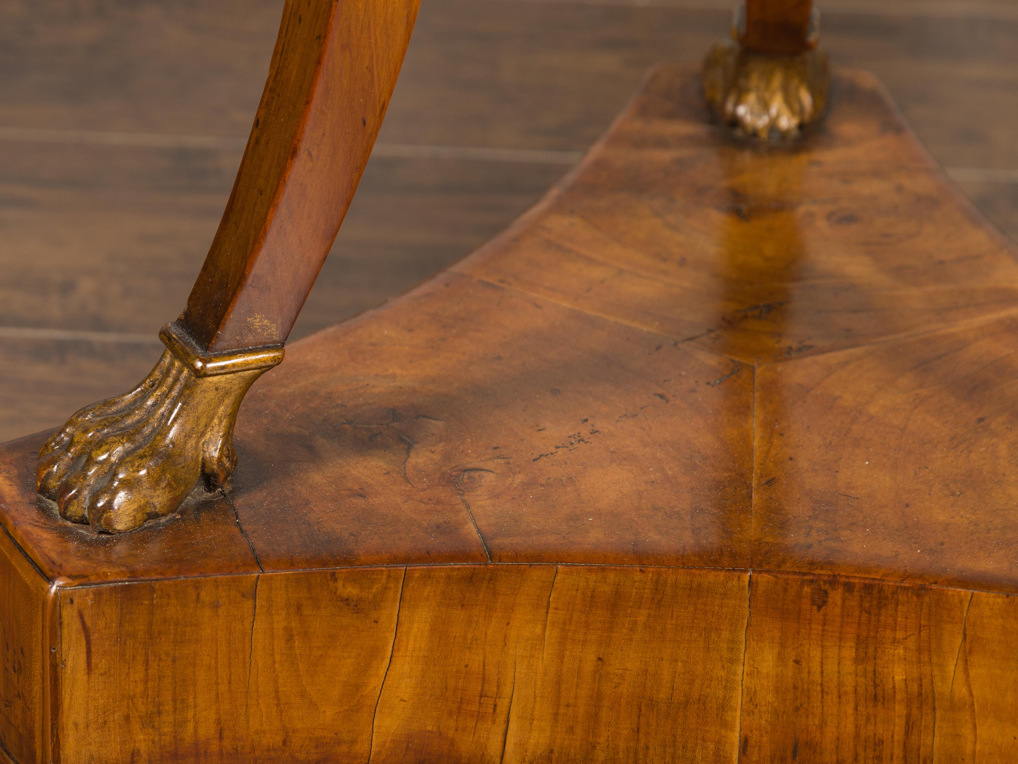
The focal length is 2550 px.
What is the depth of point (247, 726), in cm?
63.5
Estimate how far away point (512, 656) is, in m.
0.637
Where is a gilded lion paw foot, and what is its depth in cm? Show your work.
Pixel: (152, 440)
Edges: (59, 506), (282, 350)
Size in pixels = √((282 - 59)² + (506 - 350)²) = 272 px
Real size ≈ 6.7 cm
Distance = focal length · real size / size in pixels = 2550 · 6.7 / 272 = 62.8 cm
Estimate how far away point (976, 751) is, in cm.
64.0
